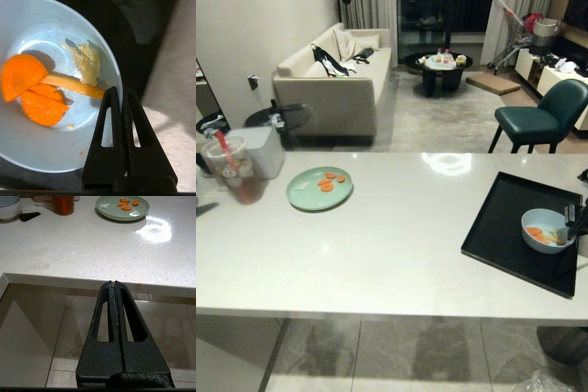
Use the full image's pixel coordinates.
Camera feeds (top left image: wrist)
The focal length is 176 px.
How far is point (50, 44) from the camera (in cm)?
14.8
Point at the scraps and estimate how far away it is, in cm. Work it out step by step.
Pixel: (39, 89)
Opposite edges: (33, 86), (61, 95)
Span in pixels = √((61 - 33)² + (95 - 86)²) = 29 px
Physical span ≈ 2.6 cm
Distance = focal length · physical span / span in pixels = 176 · 2.6 / 29 = 15.8 cm
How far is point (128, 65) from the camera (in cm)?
15.6
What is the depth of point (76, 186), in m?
0.204
